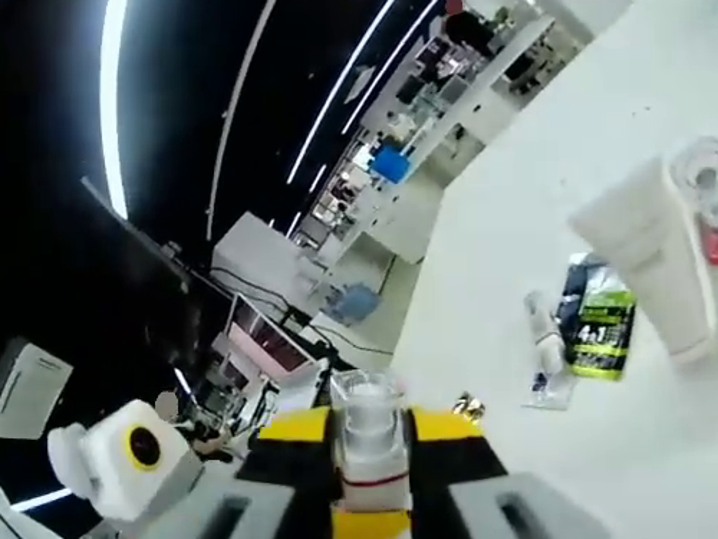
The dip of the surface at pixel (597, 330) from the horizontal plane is 2°.
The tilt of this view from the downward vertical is 82°.
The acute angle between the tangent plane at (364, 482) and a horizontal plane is 73°.
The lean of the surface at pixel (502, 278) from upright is 90°.
